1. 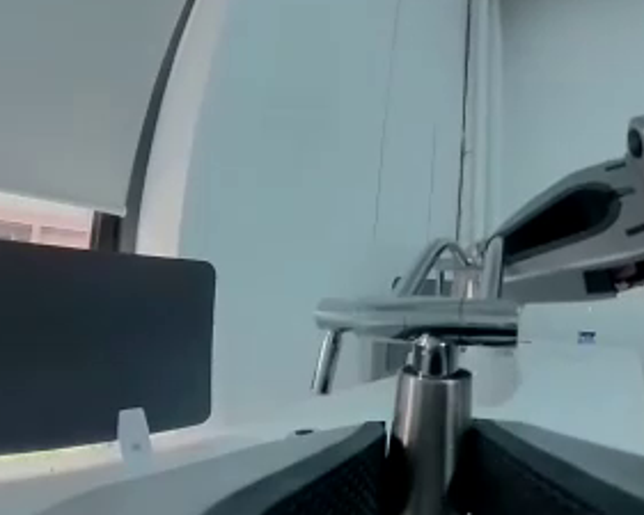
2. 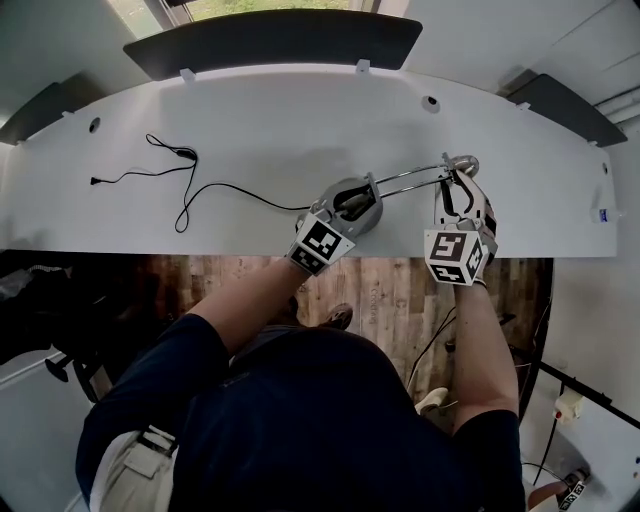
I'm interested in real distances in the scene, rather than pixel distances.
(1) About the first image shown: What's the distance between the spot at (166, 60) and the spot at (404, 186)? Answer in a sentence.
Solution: I get 704 mm.
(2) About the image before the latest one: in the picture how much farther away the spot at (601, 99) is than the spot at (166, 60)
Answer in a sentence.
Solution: It's 431 mm farther away.
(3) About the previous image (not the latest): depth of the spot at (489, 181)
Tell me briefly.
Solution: Roughly 1367 mm from the viewpoint.
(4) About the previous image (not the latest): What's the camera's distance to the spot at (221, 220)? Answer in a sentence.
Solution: That's 620 mm.
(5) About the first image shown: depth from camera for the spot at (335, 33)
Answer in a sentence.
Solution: Its depth is about 797 mm.
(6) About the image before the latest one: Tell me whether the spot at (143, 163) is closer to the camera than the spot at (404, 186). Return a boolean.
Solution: true
